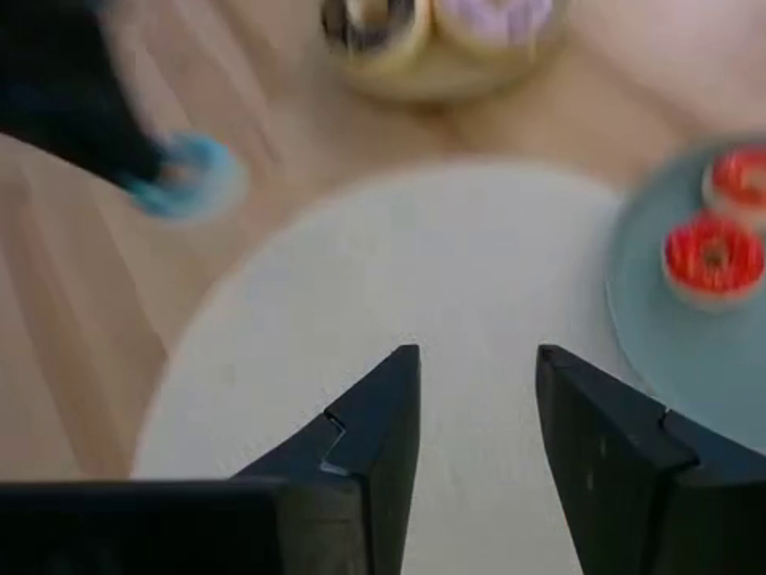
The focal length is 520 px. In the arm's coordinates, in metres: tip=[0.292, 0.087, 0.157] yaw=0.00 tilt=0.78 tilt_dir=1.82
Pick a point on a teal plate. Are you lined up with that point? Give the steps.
Teal plate: pixel (746, 368)
Spot straight below the gripper: (540, 445)
Error right in the image: about 0.104 m
Error up in the image: about 0.036 m
Image right, in the arm's axes = (cos(yaw), sin(yaw)) = (cos(0.00), sin(0.00)) = (1.000, 0.000)
Image up, in the arm's axes = (-sin(yaw), cos(yaw)) = (0.000, 1.000)
Move = error right * image right + error up * image up = 0.104 * (1.000, 0.000) + 0.036 * (0.000, 1.000) = (0.104, 0.036) m
New position = tip + move = (0.292, 0.087) + (0.104, 0.036) = (0.396, 0.123) m
Length of the move = sqrt(0.104^2 + 0.036^2) = 0.110 m
Lined up (within 0.02 m)? 0.110 >= 0.02, so no
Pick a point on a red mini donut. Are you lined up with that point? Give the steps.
Red mini donut: pixel (714, 254)
Spot straight below the gripper: (540, 445)
Error right in the image: about 0.097 m
Error up in the image: about 0.094 m
Image right, in the arm's axes = (cos(yaw), sin(yaw)) = (cos(0.00), sin(0.00)) = (1.000, 0.000)
Image up, in the arm's axes = (-sin(yaw), cos(yaw)) = (0.000, 1.000)
Move = error right * image right + error up * image up = 0.097 * (1.000, 0.000) + 0.094 * (0.000, 1.000) = (0.097, 0.094) m
New position = tip + move = (0.292, 0.087) + (0.097, 0.094) = (0.389, 0.181) m
Length of the move = sqrt(0.097^2 + 0.094^2) = 0.135 m
Lined up (within 0.02 m)? 0.135 >= 0.02, so no
